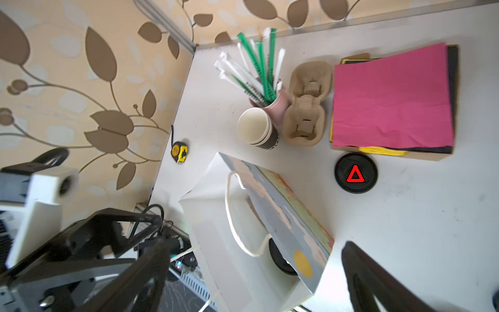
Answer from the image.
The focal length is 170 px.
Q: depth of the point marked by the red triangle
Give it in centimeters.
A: 39.4 cm
